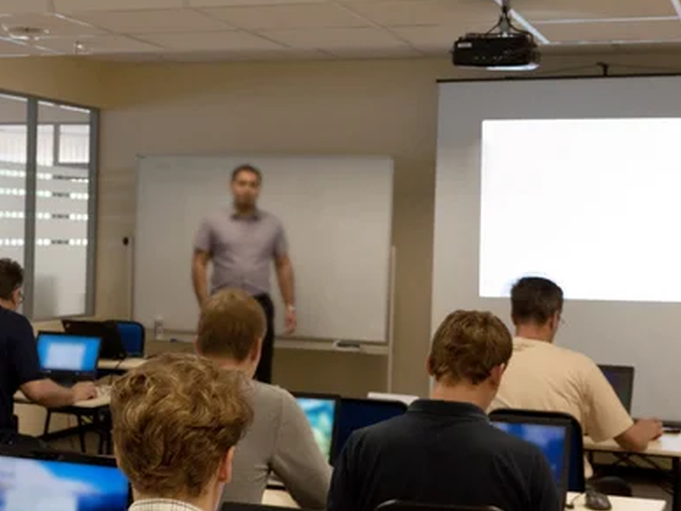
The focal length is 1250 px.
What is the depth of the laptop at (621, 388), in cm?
619.1
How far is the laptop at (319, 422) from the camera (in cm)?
460.2
